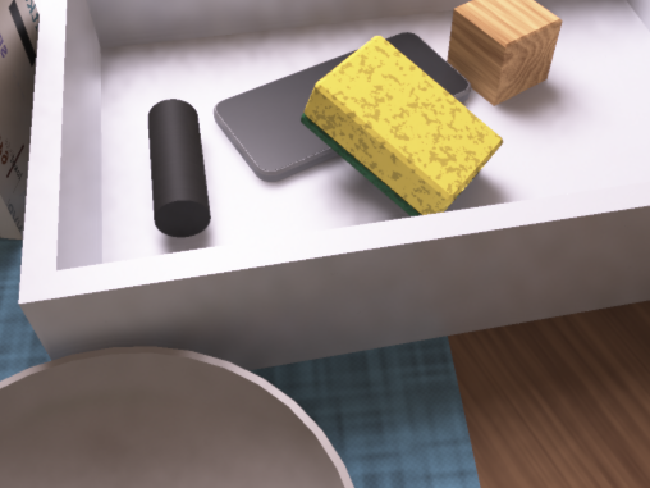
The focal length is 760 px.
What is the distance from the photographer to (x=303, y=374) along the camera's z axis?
0.345 metres

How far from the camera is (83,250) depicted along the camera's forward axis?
34.4cm

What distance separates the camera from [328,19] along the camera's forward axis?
504 millimetres

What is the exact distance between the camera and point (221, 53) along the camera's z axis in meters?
0.488

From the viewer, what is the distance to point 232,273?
290mm

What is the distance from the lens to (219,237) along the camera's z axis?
1.287 feet

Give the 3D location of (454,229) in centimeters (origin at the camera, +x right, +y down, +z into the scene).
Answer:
(5.1, -0.6, 29.9)

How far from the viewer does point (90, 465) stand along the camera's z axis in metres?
0.308

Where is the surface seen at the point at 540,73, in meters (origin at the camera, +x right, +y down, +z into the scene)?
(0.131, -0.103, 0.458)

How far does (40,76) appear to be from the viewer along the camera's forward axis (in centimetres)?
36.2

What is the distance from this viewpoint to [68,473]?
30.6cm

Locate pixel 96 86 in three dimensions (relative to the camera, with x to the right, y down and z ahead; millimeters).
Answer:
(-132, -91, 452)

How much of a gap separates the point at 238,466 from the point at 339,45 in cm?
29.0

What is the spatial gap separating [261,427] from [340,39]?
287 mm
